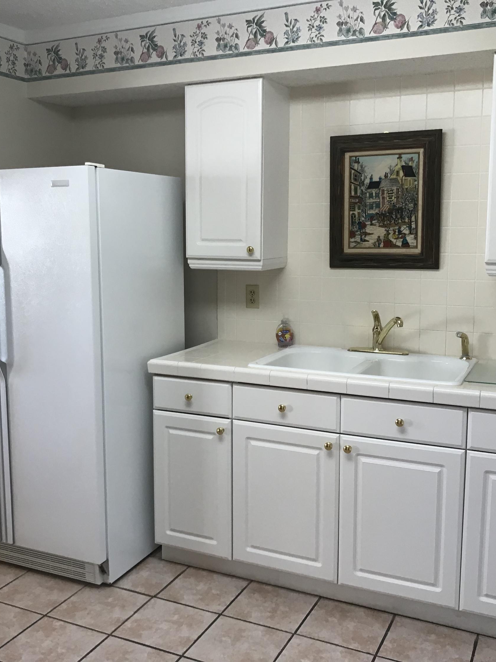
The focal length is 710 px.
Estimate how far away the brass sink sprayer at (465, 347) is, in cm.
298.4
